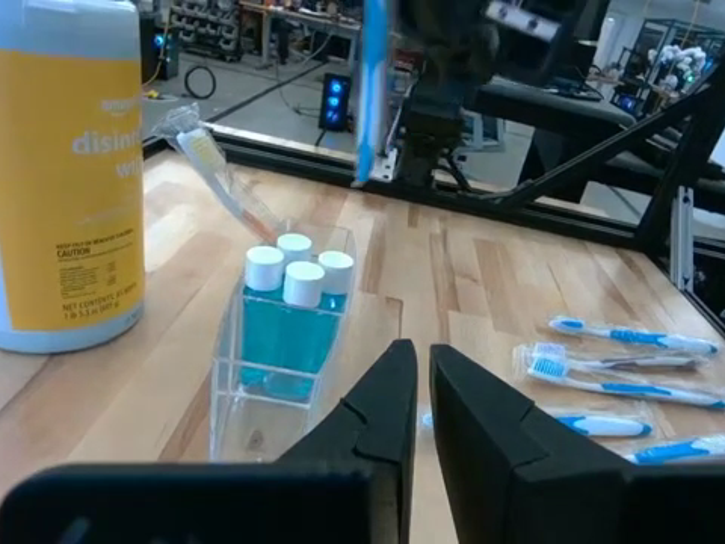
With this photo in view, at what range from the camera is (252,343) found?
30.9cm

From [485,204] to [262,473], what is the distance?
72.3 centimetres

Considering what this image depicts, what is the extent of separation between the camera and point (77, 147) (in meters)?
0.27

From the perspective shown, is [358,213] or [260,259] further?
[358,213]

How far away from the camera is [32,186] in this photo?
27.0cm

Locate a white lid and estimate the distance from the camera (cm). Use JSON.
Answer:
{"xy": [263, 271], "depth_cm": 29.3}

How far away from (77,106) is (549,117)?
0.95 metres

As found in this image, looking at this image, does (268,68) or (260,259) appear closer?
(260,259)

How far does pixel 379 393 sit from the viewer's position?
78 mm

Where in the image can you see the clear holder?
(275, 363)

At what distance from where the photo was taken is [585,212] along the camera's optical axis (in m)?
0.77

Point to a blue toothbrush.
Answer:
(373, 91)

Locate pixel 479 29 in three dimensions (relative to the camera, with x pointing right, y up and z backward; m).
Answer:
(0.078, 0.162, -0.322)

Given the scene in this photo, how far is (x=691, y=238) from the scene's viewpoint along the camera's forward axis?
0.66 metres

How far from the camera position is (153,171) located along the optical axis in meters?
0.65

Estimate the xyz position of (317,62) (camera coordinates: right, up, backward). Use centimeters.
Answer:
(-39.8, 188.2, -440.5)

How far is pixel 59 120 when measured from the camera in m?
0.26

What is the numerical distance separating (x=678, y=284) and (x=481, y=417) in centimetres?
70.0

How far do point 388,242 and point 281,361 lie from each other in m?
0.30
